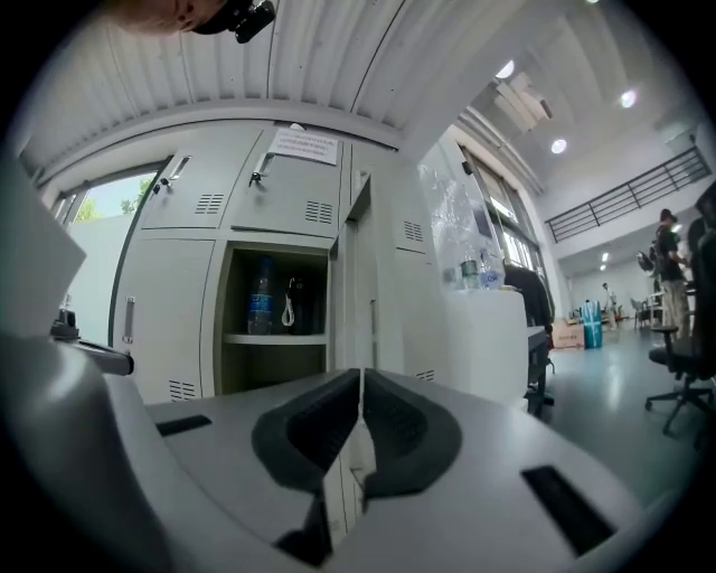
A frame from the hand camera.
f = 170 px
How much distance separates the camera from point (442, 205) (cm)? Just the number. 67.3
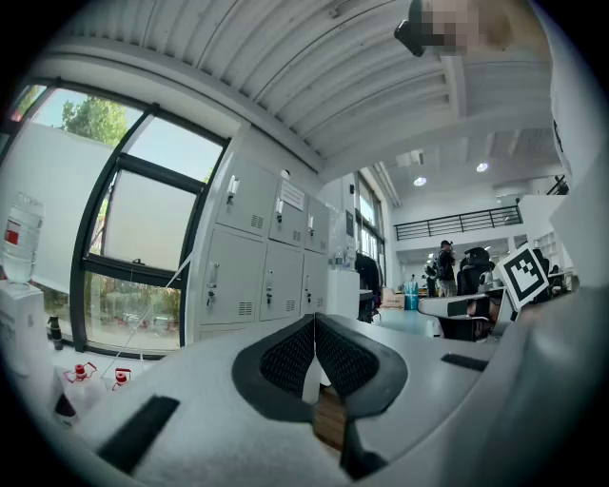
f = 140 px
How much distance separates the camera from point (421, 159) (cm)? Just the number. 348.5
